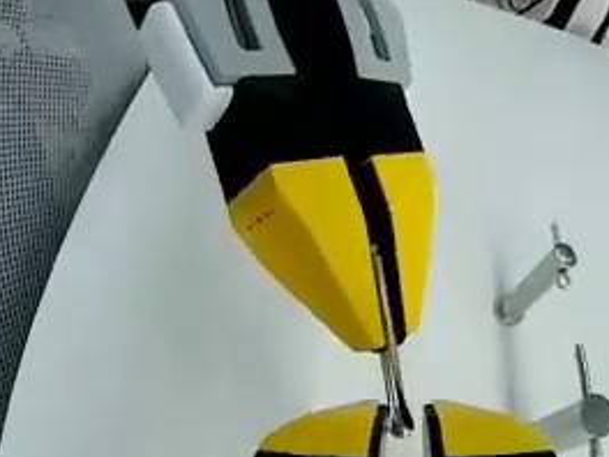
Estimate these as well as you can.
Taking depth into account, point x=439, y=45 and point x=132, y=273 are thirty-two centimetres apart.
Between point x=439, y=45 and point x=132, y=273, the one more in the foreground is point x=132, y=273.
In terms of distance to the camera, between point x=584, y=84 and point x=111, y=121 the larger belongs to point x=584, y=84.
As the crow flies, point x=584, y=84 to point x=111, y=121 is forty-three centimetres.
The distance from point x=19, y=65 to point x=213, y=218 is fifteen centimetres.
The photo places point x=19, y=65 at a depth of twenty-three centimetres.
